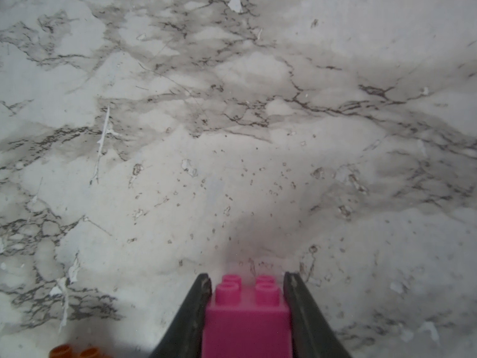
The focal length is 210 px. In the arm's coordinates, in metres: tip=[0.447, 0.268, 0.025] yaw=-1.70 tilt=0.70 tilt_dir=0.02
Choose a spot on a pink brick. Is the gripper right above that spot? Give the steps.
Pink brick: at (246, 328)
Going straight down, the gripper lands at: (244, 288)
Error right in the image ≈ 0.002 m
Error up in the image ≈ -0.010 m
Image right, in the arm's axes = (cos(yaw), sin(yaw)) = (cos(-1.70), sin(-1.70)) = (-0.129, -0.992)
Image up, in the arm's axes = (-sin(yaw), cos(yaw)) = (0.992, -0.129)
Move = error right × image right + error up × image up = 0.002 × (-0.129, -0.992) + (-0.010) × (0.992, -0.129) = (-0.010, -0.001) m
New position = tip + move = (0.447, 0.268) + (-0.010, -0.001) = (0.437, 0.267) m
Length of the move = √((-0.010)² + (-0.001)²) = 0.010 m
Lined up (within 0.02 m)? 0.010 < 0.02, so yes
